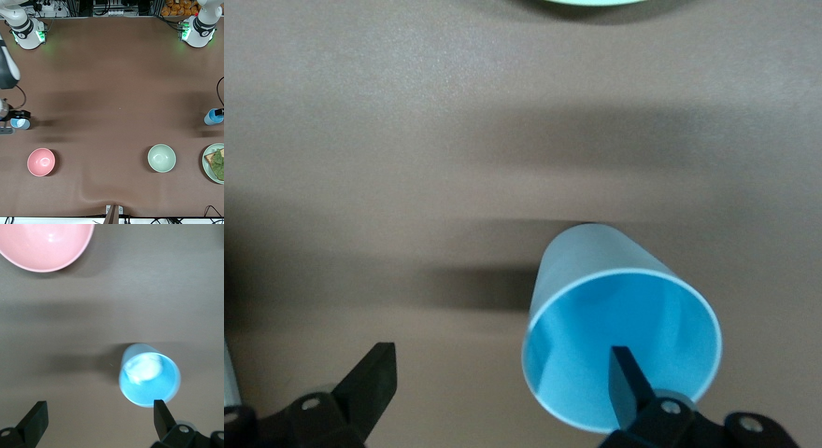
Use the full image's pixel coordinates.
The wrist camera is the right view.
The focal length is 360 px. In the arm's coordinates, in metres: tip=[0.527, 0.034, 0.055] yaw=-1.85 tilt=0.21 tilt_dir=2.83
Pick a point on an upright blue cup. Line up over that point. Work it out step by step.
Upright blue cup: at (620, 338)
Spot straight below the gripper: (509, 298)
Error right in the image ≈ 0.062 m
Error up in the image ≈ -0.009 m
Image right, in the arm's axes = (cos(yaw), sin(yaw)) = (cos(-1.85), sin(-1.85)) = (-0.276, -0.961)
Image up, in the arm's axes = (-sin(yaw), cos(yaw)) = (0.961, -0.276)
Move = error right · image right + error up · image up = 0.062 · (-0.276, -0.961) + (-0.009) · (0.961, -0.276) = (-0.026, -0.057) m
New position = tip + move = (0.527, 0.034) + (-0.026, -0.057) = (0.501, -0.023) m
Distance to move = √((-0.026)² + (-0.057)²) = 0.063 m
Lined up before moving (within 0.02 m)? 0.063 ≥ 0.02, so no
